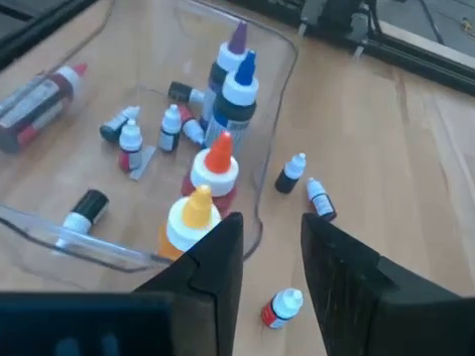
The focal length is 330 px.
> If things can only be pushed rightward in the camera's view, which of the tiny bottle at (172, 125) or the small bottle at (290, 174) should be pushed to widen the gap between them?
The small bottle.
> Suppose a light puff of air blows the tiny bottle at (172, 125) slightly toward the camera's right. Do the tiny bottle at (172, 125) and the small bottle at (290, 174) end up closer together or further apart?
Closer together.
